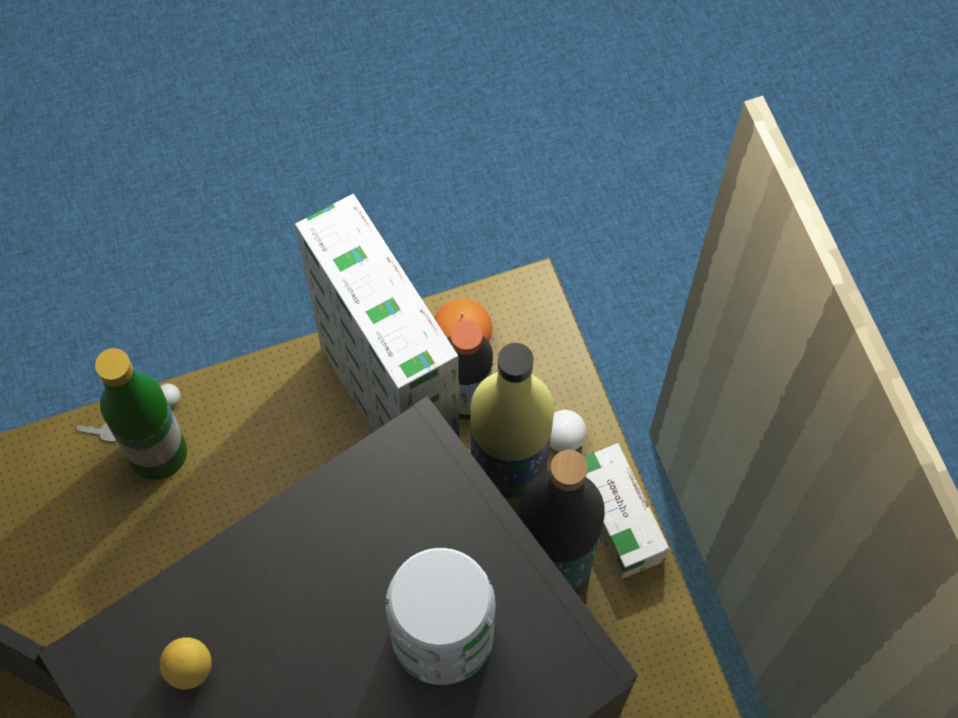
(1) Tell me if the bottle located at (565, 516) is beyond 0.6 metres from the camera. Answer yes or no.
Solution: yes
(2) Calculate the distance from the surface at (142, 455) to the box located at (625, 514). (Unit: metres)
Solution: about 0.47 metres
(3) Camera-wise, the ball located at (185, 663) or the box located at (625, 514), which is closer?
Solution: the ball
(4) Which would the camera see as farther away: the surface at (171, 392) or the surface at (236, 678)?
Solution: the surface at (171, 392)
